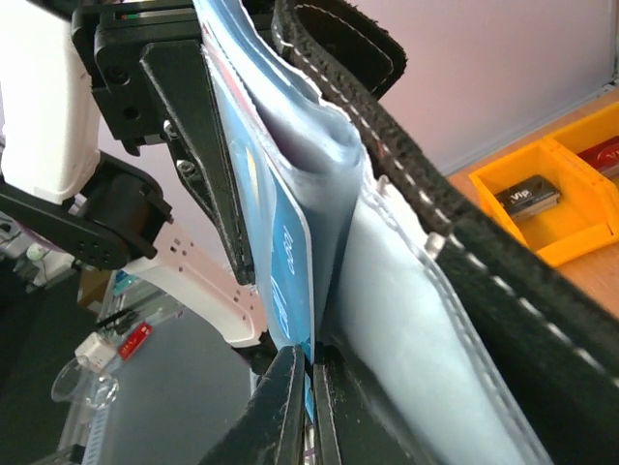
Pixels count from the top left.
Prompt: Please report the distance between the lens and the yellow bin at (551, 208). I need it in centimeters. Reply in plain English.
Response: It's roughly 57.7 centimeters from the lens.

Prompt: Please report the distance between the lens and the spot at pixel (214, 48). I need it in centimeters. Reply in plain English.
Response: It's roughly 8.3 centimeters from the lens.

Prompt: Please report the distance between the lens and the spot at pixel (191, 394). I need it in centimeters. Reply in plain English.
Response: It's roughly 68.5 centimeters from the lens.

